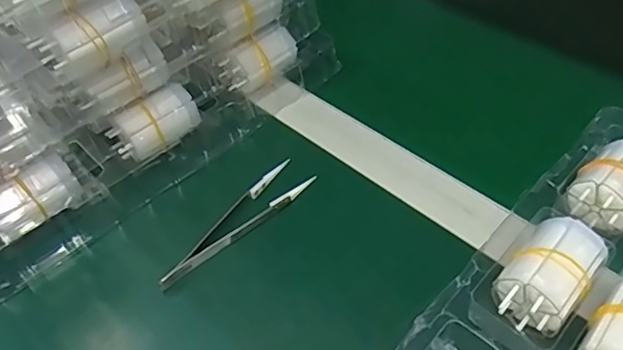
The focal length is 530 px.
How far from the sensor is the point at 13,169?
34.0 cm

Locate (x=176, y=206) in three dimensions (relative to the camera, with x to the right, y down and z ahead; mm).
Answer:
(-99, 23, 391)

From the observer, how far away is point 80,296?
0.375 meters

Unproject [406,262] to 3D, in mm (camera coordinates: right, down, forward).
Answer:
(70, 65, 395)

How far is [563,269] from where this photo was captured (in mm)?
279

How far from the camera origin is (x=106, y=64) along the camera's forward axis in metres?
0.342

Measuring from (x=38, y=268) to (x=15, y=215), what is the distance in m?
0.037

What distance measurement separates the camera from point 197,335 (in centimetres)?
40.4

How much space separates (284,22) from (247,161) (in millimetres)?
117

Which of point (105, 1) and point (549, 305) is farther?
point (105, 1)

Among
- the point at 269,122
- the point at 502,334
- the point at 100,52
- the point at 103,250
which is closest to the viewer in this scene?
the point at 502,334

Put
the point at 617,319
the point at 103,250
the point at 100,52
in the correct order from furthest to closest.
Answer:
1. the point at 103,250
2. the point at 100,52
3. the point at 617,319

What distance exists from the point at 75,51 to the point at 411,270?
27.0 centimetres

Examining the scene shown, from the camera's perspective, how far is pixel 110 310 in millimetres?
386

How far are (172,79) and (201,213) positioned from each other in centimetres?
10.1

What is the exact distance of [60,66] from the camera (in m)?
0.325

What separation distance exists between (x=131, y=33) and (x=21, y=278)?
0.170 meters

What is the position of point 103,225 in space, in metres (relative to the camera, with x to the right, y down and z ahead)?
(-0.142, 0.035, 0.365)

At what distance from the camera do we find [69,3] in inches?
12.22

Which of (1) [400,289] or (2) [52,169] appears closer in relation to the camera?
(2) [52,169]

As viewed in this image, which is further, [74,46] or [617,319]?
[74,46]

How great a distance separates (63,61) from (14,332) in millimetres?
176

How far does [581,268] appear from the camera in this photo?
281 mm
